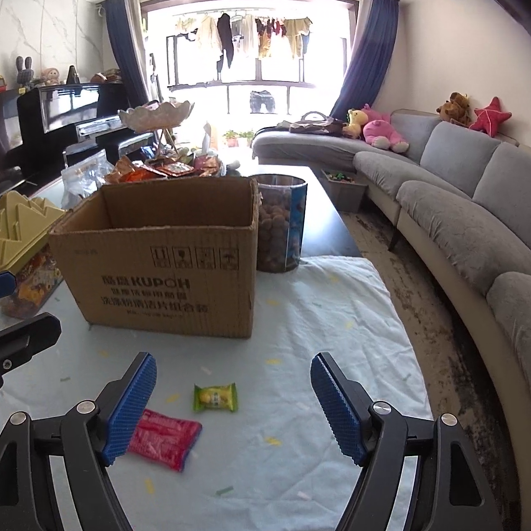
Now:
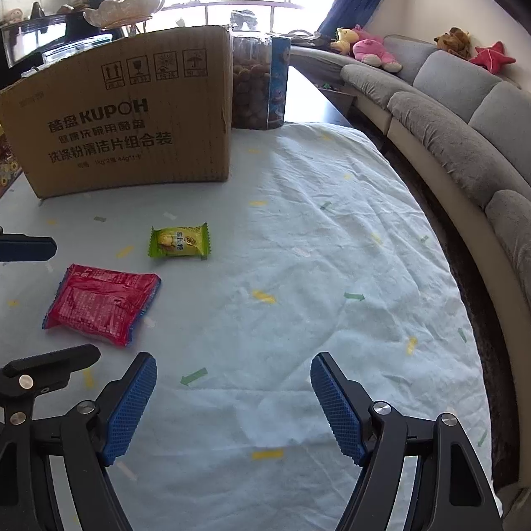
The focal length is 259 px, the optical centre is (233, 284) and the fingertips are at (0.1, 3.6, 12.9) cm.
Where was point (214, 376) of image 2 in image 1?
[237, 490]
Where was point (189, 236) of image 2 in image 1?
[223, 395]
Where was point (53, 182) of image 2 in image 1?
[103, 316]
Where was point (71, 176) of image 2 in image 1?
[120, 316]
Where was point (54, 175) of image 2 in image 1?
[104, 312]
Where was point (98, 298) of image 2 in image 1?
[158, 437]
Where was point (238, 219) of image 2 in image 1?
[258, 378]
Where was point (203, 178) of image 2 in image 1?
[231, 335]
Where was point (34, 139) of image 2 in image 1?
[87, 281]
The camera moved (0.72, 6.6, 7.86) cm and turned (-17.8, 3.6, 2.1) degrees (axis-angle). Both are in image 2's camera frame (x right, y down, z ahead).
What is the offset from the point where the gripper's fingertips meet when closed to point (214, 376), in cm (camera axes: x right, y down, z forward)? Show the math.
In image 1: (237, 490)
Lens distortion: too large to triangulate
Estimated depth ≈ 13.7 cm
Right of the camera ≈ -1.0 cm
Down from the camera ≈ 5.1 cm
Offset = (right, down, depth) − fingertips = (-1.0, 5.1, 13.7) − (0.1, 3.6, 12.9) = (-1.1, 1.5, 0.8) cm
Between the fingers? maybe
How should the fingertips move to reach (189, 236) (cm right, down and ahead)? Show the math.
In image 1: (223, 395)
Lens distortion: too large to triangulate
Estimated depth ≈ 17.8 cm
Right of the camera = (x − centre x) × depth ÷ focal length = (189 − 233) × 17.8 ÷ 259 = -3.0 cm
Down from the camera = (y − centre y) × depth ÷ focal length = (236 − 284) × 17.8 ÷ 259 = -3.3 cm
Offset = (right, down, depth) − fingertips = (-3.0, -3.3, 17.8) − (0.1, 3.6, 12.9) = (-3.1, -6.9, 4.9) cm
Between the fingers? no
